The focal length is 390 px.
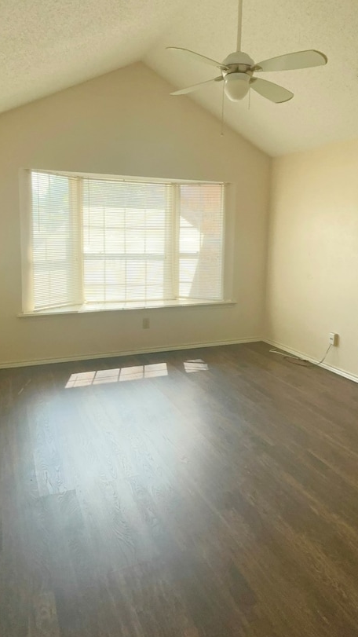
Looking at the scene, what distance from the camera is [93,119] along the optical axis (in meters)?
3.86

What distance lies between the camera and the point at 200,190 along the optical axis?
15.3 feet

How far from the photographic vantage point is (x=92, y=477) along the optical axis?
7.84 ft

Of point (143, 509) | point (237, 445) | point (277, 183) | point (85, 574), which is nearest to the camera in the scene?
point (85, 574)

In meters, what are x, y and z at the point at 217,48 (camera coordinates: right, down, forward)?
(0.33, -2.32, 3.15)

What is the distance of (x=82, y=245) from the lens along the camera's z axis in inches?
167

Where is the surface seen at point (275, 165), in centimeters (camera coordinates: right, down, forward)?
(122, -194, 479)

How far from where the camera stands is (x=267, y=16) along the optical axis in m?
2.59

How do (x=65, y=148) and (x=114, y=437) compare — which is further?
(x=65, y=148)

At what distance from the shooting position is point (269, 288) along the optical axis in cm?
508

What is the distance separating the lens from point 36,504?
2.15 metres

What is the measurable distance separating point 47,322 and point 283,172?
10.7ft

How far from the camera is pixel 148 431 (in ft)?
9.58

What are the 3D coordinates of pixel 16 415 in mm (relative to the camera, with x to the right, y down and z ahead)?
(-1275, 740, 3100)

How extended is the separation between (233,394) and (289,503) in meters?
1.40

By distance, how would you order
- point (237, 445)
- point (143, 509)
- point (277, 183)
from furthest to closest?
1. point (277, 183)
2. point (237, 445)
3. point (143, 509)

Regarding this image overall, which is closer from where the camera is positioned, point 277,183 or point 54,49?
point 54,49

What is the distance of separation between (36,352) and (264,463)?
2639mm

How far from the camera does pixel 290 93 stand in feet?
7.35

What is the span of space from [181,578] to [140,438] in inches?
45.2

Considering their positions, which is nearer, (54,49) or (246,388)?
(54,49)

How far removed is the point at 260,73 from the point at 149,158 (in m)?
1.42

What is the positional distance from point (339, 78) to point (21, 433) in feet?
11.8
